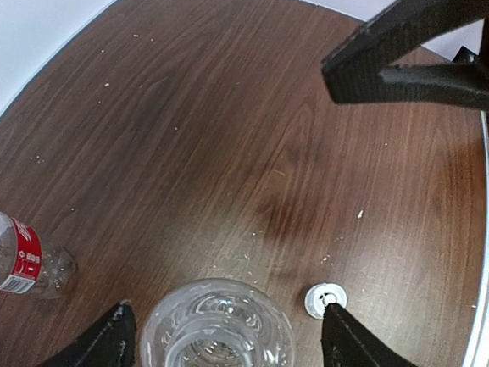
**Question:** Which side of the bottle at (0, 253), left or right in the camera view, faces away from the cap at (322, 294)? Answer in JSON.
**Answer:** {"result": "left"}

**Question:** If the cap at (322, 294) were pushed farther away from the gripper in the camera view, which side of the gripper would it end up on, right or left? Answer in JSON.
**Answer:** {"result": "right"}

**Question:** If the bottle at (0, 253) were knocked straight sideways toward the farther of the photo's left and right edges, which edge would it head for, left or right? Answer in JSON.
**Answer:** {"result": "right"}

